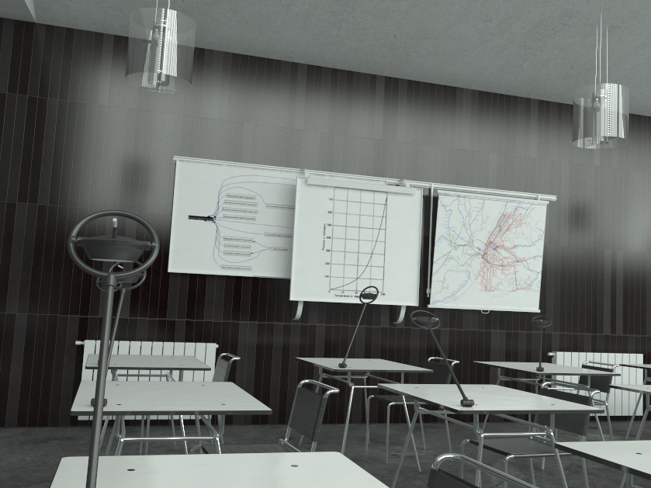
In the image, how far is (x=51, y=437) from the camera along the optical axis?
5.05 meters

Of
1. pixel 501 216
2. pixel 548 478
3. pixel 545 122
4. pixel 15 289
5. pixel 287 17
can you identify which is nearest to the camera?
pixel 548 478

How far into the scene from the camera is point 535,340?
6.79 meters

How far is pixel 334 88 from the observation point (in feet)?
21.1

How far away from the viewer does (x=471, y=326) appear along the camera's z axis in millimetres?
6587

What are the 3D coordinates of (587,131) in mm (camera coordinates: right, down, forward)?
(1761, -755, 4610)

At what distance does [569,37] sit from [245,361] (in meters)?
4.07

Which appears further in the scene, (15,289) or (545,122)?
(545,122)

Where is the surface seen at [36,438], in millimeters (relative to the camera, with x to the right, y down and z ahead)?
(-2099, 1413, 5001)

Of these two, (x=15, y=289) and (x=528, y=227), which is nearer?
(x=15, y=289)

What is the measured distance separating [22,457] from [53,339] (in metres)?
1.25

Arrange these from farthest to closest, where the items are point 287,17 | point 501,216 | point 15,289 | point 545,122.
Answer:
point 545,122 → point 501,216 → point 287,17 → point 15,289

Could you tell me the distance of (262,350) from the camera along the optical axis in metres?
5.97

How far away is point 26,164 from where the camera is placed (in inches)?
218

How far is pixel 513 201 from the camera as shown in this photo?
6.65 m

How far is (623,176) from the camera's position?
286 inches

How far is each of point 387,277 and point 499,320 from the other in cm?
134

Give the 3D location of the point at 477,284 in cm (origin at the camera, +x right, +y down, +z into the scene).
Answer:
(145, 38, 654)

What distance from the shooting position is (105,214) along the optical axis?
1219 mm

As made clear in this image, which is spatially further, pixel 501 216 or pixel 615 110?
pixel 501 216

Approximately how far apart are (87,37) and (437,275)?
3.71 m

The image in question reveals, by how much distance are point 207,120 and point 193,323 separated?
1765 millimetres

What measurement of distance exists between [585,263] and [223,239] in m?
3.72
